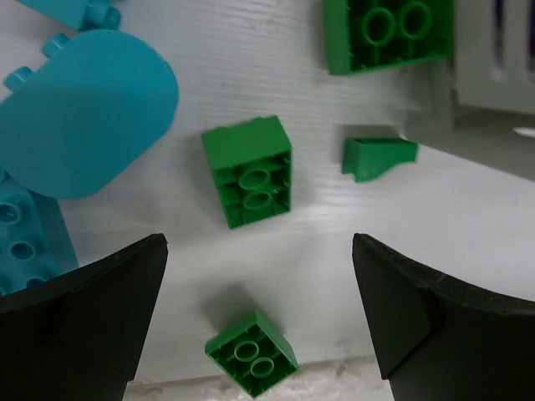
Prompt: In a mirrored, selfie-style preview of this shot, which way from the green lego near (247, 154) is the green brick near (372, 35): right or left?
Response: left

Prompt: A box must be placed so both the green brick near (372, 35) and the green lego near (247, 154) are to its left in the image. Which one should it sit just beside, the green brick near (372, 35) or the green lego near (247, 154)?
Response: the green brick

